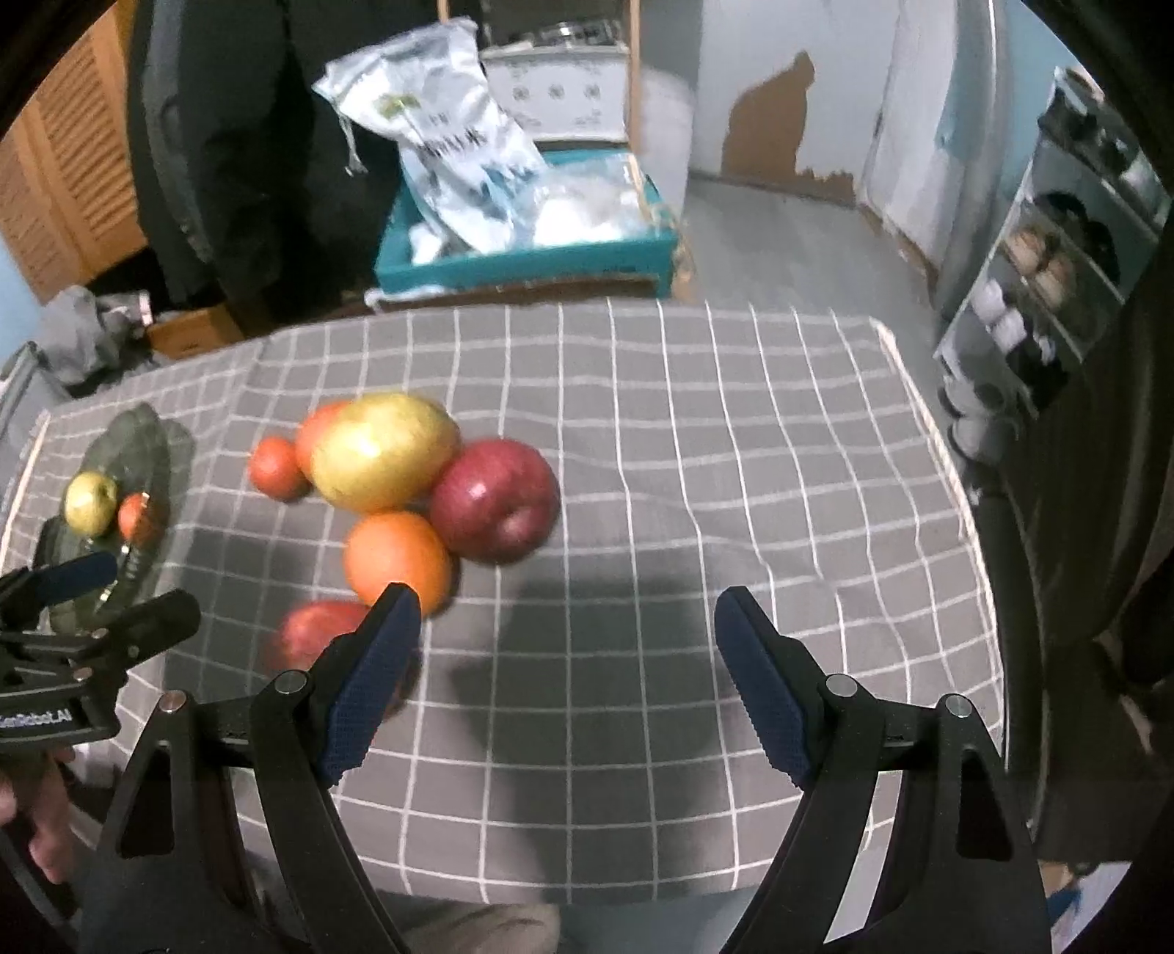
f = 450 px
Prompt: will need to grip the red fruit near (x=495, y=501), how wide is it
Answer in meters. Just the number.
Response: 0.069

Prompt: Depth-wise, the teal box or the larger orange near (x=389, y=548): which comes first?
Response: larger orange

